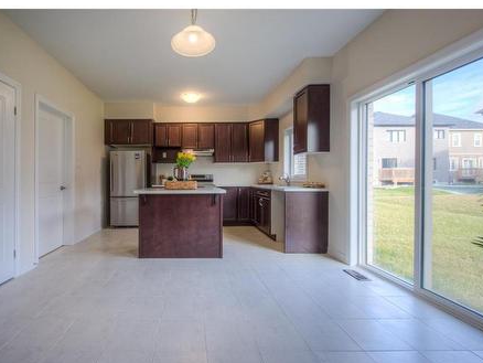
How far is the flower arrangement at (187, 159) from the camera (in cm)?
387.7
